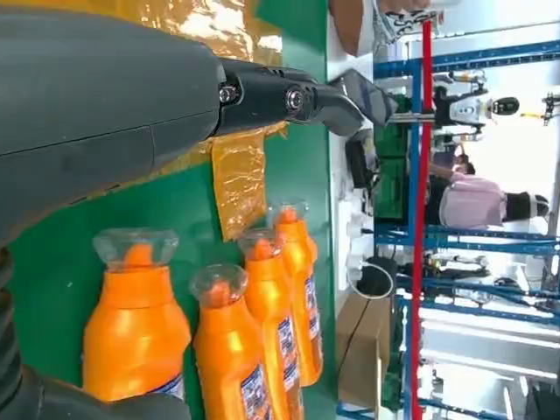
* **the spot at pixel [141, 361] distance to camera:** 10.6 inches
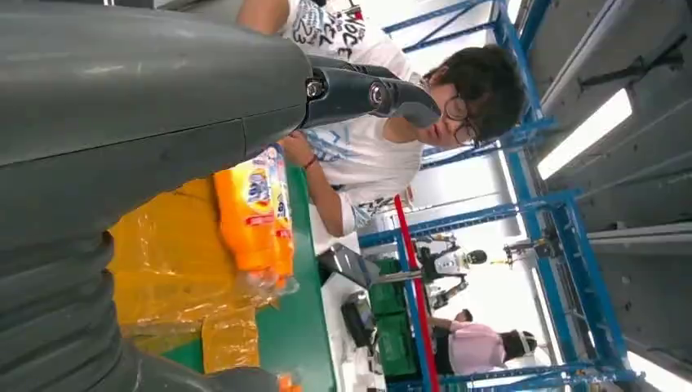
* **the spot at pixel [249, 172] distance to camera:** 20.0 inches
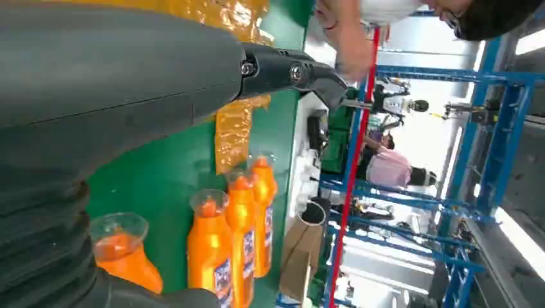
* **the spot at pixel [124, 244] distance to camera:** 11.3 inches
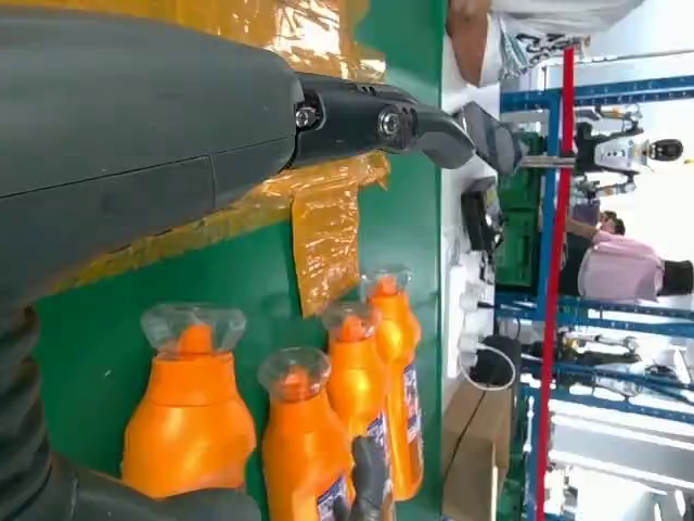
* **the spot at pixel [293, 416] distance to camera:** 15.6 inches
